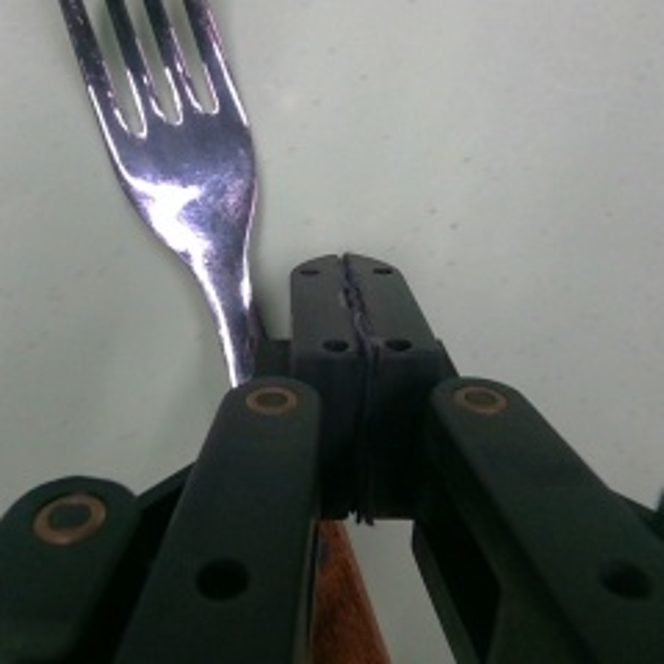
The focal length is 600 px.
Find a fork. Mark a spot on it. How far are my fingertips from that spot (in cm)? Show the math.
Where the fingertips would meet: pixel (352, 343), depth: about 11.2 cm
Fork: pixel (183, 159), depth: about 10.5 cm
Ahead = object depth - fingertip depth = 10.5 - 11.2 = -0.7 cm
Right of the fingertips: about -3.0 cm
Down from the fingertips: about -3.2 cm
Total distance = sqrt(ahead^2 + right^2 + down^2) = sqrt((-0.7)^2 + (-3.0)^2 + (-3.2)^2) = 4.4 cm
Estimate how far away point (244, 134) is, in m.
0.106
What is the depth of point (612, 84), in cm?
11.3
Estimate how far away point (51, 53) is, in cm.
10.3
